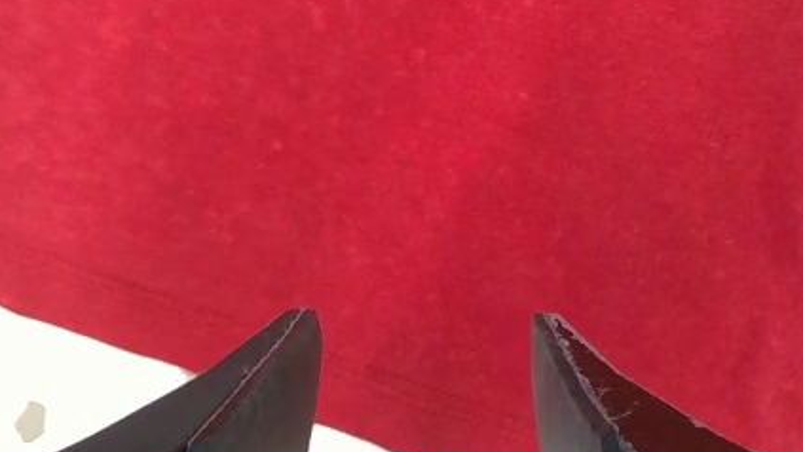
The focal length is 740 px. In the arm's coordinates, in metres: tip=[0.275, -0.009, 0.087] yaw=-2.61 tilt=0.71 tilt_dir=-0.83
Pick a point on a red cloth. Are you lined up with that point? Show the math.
Red cloth: pixel (428, 42)
Spot straight below the gripper: (479, 248)
Gap right in the picture ≈ -0.016 m
Gap up in the picture ≈ 0.062 m
Picture right, in the arm's axes = (cos(yaw), sin(yaw)) = (cos(-2.61), sin(-2.61)) = (-0.862, -0.507)
Picture up, in the arm's axes = (-sin(yaw), cos(yaw)) = (0.507, -0.862)
Move = gap right × picture right + gap up × picture up = -0.016 × (-0.862, -0.507) + 0.062 × (0.507, -0.862) = (0.045, -0.045) m
Goal = tip + move = (0.275, -0.009) + (0.045, -0.045) = (0.320, -0.054) m
Length of the move = √(0.045² + (-0.045)²) = 0.064 m
Lined up (within 0.02 m)? 0.064 ≥ 0.02, so no
